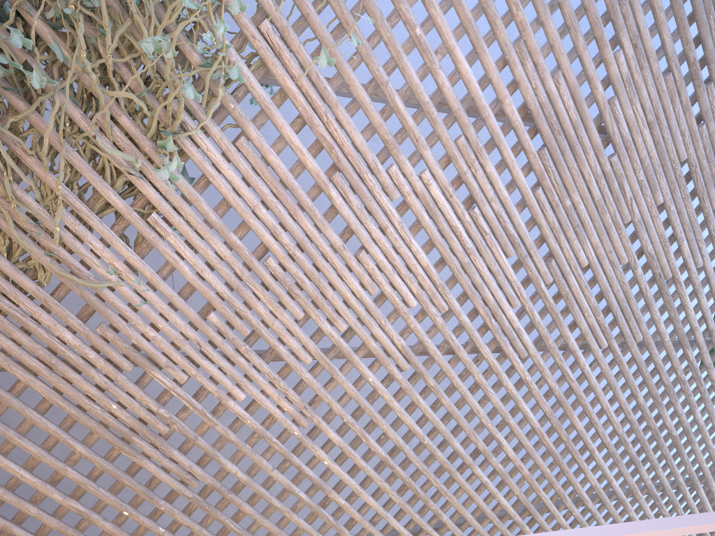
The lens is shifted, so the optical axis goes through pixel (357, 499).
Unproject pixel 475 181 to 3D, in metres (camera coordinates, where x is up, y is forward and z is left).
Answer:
(1.04, 1.88, -0.39)

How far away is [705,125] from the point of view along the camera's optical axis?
217 cm

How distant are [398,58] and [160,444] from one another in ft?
4.33

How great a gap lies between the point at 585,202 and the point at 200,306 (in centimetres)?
185

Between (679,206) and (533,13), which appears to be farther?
(533,13)

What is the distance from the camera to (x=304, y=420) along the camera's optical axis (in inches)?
77.3

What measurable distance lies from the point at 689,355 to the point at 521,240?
3.74ft

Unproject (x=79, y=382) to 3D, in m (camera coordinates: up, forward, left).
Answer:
(0.33, 1.62, 0.79)

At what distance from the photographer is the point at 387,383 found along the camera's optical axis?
6.91 ft

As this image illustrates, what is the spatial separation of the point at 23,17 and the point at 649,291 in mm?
2251

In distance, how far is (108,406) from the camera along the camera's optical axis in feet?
5.52

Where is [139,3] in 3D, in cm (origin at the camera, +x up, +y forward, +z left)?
(125, 144, 55)

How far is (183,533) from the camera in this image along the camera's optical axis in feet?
11.3

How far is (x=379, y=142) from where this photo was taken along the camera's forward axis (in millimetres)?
2903

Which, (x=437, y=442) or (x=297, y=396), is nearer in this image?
(x=297, y=396)

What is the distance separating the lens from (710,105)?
216 cm

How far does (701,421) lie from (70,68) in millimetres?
2901

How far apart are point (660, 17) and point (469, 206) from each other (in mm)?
879

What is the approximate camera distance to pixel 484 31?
9.34 ft

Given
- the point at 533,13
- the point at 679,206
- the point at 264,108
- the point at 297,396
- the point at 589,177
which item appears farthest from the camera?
the point at 533,13

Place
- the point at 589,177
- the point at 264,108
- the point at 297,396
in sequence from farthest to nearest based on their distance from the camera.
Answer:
the point at 589,177 → the point at 297,396 → the point at 264,108

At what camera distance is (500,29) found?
67.8 inches

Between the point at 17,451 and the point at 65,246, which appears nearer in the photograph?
the point at 65,246
